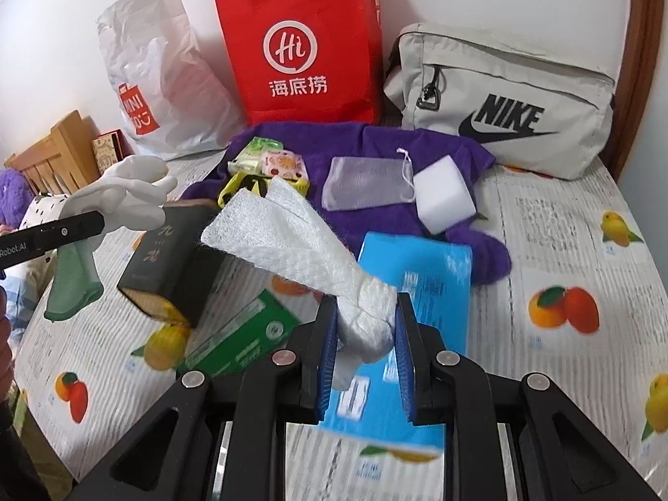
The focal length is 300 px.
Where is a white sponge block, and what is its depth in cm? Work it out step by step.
Position in the image: (444, 202)
Edge pixels: (417, 208), (465, 182)
Apparent size = √((465 − 417)² + (208 − 182)²) = 55 px
Physical size ≈ 5.4 cm
Distance = focal length × physical size ÷ apparent size = 300 × 5.4 ÷ 55 = 29.5 cm
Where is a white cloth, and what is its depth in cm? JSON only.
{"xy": [277, 233], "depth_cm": 11.4}
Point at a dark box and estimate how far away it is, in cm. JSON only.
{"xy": [170, 274], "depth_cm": 21.7}
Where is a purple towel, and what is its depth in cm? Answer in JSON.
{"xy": [318, 141], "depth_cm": 42.1}
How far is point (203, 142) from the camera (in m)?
0.443
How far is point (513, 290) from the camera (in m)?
0.254
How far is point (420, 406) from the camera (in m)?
0.063
